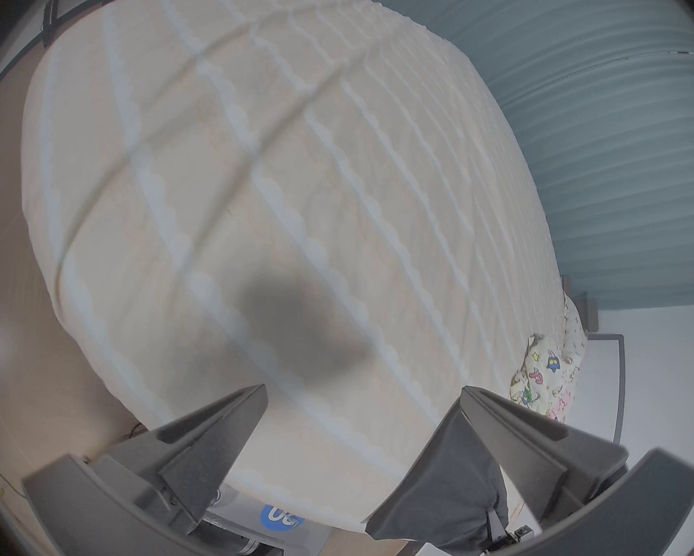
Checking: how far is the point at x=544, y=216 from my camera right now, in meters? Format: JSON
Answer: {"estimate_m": 0.839}
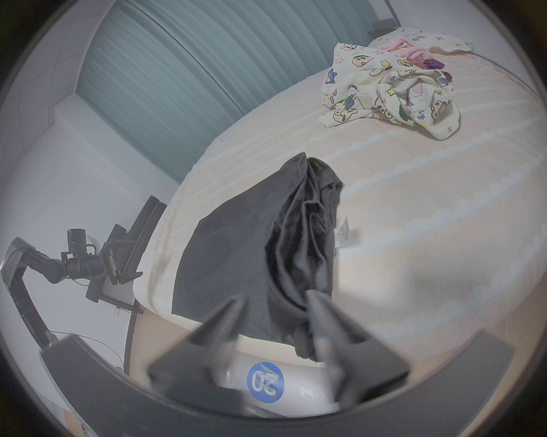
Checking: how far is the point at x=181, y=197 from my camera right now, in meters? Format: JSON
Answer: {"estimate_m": 0.674}
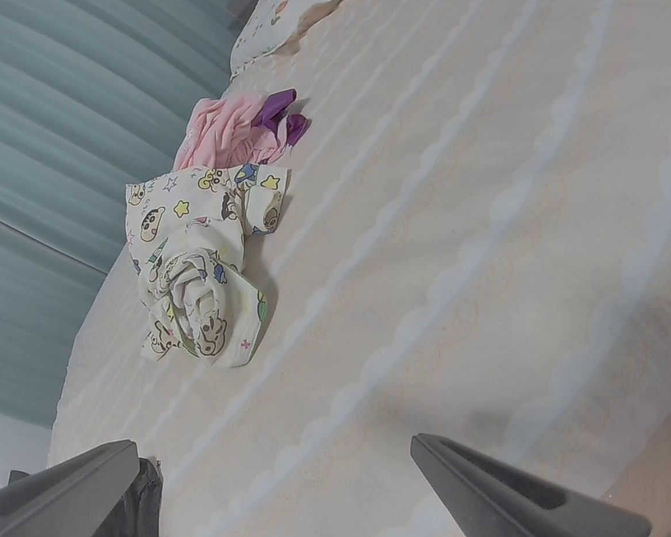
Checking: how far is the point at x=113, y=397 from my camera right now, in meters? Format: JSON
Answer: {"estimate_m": 0.421}
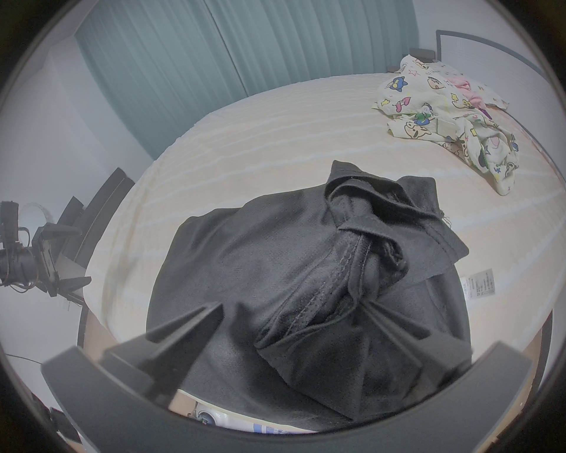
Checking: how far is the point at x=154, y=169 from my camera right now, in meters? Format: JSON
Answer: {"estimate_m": 0.526}
